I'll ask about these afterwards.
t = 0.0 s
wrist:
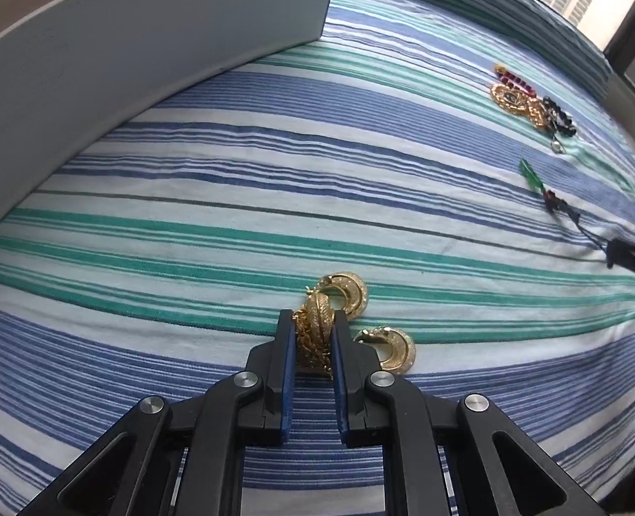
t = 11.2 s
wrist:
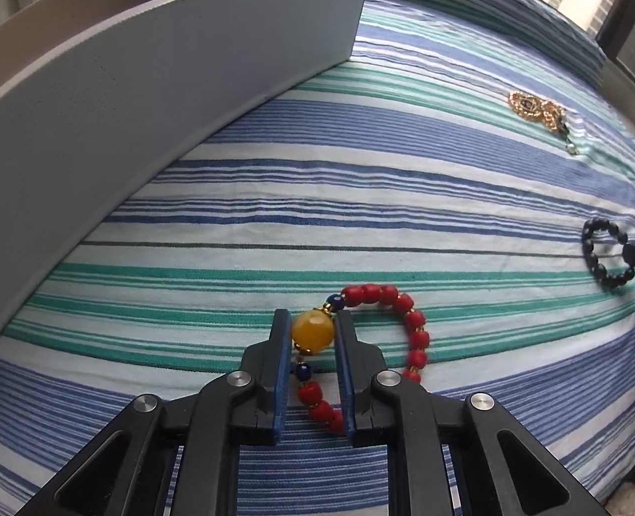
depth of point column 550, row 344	14.5cm.
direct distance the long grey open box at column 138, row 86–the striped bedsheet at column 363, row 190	13.3cm.
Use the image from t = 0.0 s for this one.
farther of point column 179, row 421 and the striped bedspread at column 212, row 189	The striped bedspread at column 212, row 189.
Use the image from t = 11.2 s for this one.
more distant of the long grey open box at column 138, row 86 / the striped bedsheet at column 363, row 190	The striped bedsheet.
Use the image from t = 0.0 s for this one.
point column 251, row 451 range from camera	10.1cm.
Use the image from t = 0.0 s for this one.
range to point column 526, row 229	18.1cm.
